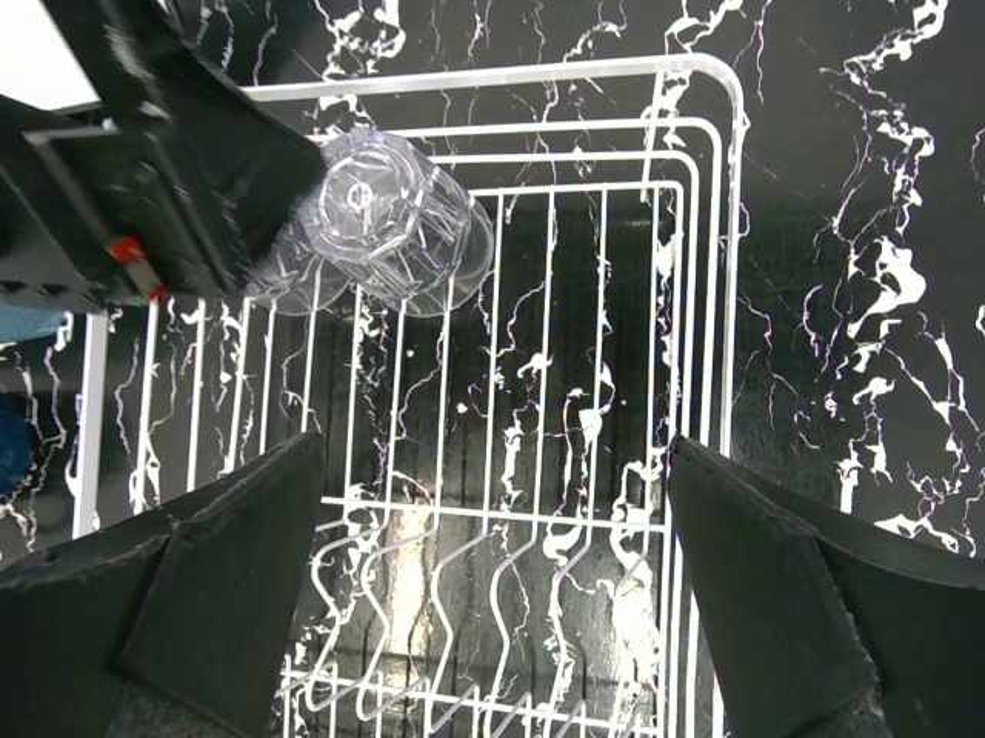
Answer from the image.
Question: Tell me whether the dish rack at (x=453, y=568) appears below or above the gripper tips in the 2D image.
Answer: below

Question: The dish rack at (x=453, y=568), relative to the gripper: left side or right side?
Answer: left

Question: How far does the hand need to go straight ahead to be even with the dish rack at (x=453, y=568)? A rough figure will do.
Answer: roughly 7 cm

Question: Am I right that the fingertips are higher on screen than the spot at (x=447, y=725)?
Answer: yes

